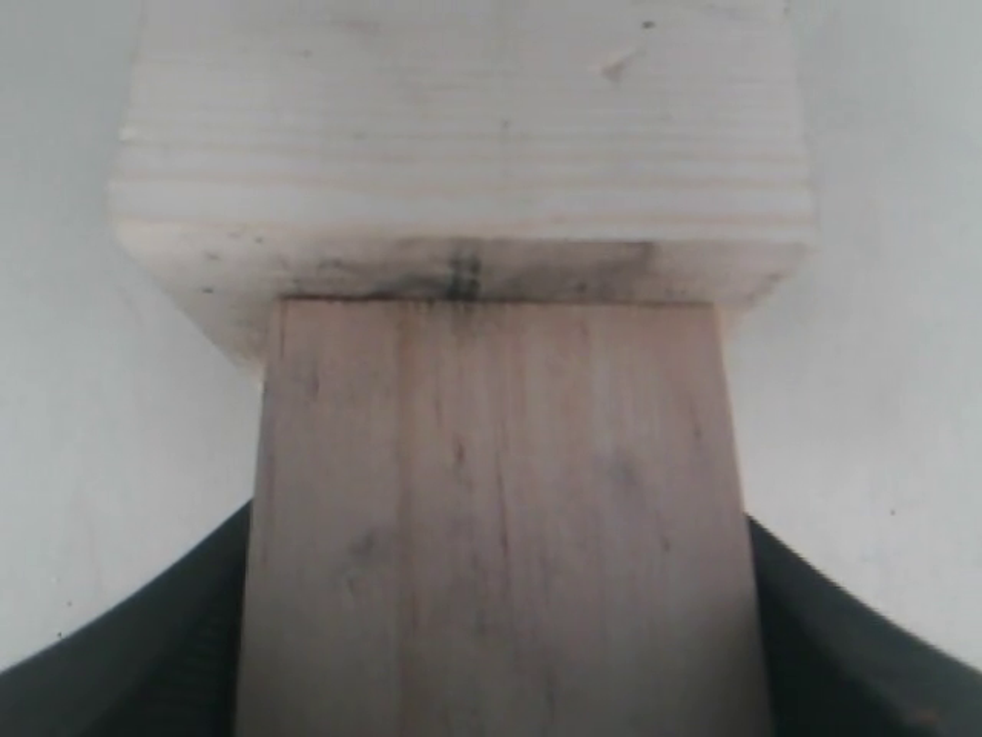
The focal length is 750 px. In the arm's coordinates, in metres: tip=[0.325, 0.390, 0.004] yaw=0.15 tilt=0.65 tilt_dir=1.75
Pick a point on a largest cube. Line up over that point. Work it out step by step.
Largest cube: at (462, 138)
Going straight down, the gripper lands at: (485, 541)
Error right in the image ~ -0.003 m
Error up in the image ~ 0.042 m
Image right, in the arm's axes = (cos(yaw), sin(yaw)) = (cos(0.15), sin(0.15)) = (0.989, 0.149)
Image up, in the arm's axes = (-sin(yaw), cos(yaw)) = (-0.149, 0.989)
Move = error right * image right + error up * image up = -0.003 * (0.989, 0.149) + 0.042 * (-0.149, 0.989) = (-0.009, 0.041) m
Target = tip + move = (0.325, 0.390) + (-0.009, 0.041) = (0.316, 0.431) m
Distance to move = sqrt((-0.009)**2 + 0.041**2) = 0.042 m
Lined up before the move (within 0.02 m)? 0.042 >= 0.02, so no
